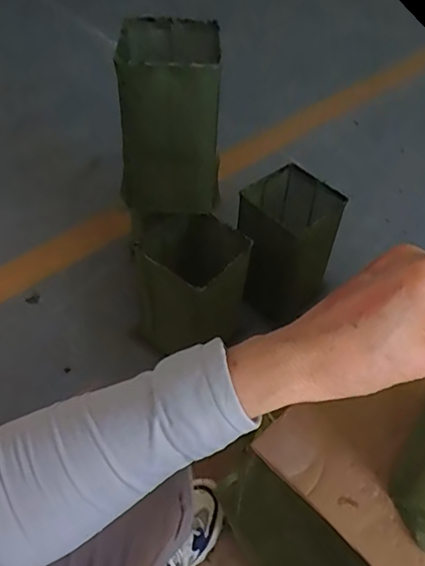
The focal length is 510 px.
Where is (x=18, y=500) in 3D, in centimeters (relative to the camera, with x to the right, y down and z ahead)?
(-10.8, 12.1, 28.2)

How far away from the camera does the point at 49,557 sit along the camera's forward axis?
29.8 cm

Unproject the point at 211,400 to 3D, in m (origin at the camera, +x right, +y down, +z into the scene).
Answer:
(0.000, 0.061, 0.263)

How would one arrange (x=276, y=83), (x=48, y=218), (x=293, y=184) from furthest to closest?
(x=276, y=83) > (x=48, y=218) > (x=293, y=184)

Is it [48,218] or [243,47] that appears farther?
[243,47]

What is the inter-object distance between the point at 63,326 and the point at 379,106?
107.6 centimetres

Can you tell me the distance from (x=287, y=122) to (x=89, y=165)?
611mm

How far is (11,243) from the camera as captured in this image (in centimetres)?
133.8

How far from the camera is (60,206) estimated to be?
129.2cm

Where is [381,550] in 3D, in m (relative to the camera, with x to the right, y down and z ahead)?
(0.150, 0.237, 0.447)

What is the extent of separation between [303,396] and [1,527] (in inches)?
7.13

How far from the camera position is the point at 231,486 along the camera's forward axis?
590mm

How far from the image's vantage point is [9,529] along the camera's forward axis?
11.10 inches

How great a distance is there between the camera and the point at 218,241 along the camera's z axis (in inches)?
33.92

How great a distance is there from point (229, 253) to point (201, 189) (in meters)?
0.124

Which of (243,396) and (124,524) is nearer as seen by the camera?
(243,396)

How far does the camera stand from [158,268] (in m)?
0.783

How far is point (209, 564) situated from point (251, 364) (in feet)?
1.949

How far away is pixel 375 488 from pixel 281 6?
1.583m

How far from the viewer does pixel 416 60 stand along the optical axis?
5.273 ft

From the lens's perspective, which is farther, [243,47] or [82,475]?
[243,47]

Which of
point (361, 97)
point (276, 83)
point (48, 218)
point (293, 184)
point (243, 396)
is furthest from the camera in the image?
point (276, 83)

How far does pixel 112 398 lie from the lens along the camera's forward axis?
0.296 metres
